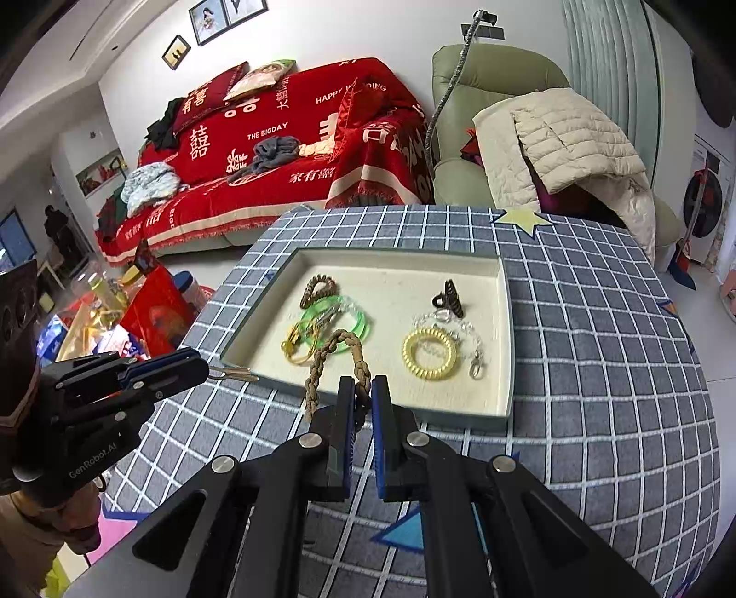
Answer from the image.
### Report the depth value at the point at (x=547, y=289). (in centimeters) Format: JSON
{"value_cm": 31.1}

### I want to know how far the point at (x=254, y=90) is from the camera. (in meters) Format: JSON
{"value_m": 1.255}

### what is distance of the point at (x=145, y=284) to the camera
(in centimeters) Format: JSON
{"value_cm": 49.3}

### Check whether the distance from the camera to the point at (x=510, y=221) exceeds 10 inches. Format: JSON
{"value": true}

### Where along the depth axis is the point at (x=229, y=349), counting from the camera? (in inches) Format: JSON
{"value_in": 11.8}

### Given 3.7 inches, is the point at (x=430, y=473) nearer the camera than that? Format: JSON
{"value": true}

